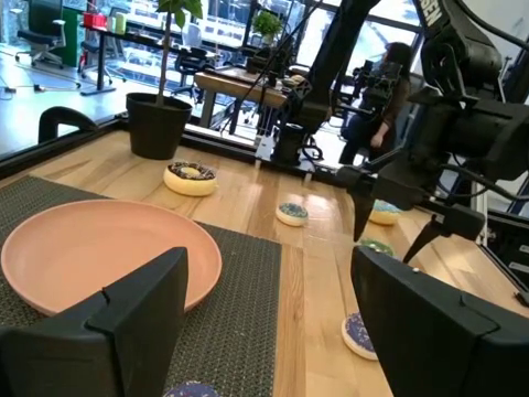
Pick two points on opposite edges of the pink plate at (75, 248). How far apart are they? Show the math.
Actual size ≈ 19.4 cm
Edge pixels: (1, 259), (219, 252)
Apparent size = √((219 − 1)² + (259 − 252)²) = 218 px
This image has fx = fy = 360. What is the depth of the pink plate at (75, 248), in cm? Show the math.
Depth = focal length × actual size ÷ apparent size = 360 × 19.4 ÷ 218 = 32.0 cm
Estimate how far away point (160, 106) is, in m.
0.650
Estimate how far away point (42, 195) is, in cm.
44.5
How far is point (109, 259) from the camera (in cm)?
35.2
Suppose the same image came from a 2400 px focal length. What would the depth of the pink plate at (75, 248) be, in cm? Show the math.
Depth = focal length × actual size ÷ apparent size = 2400 × 19.4 ÷ 218 = 213.6 cm
